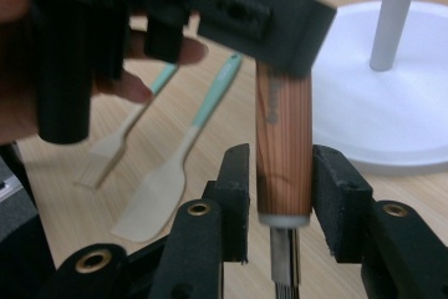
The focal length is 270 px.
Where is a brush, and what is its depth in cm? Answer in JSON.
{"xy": [106, 152], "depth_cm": 24.2}
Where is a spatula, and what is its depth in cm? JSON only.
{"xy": [149, 208], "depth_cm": 20.7}
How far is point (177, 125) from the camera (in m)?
0.26
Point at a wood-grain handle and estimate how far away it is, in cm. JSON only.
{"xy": [284, 115], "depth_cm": 8.5}
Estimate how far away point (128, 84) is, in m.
0.18
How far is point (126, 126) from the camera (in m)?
0.26
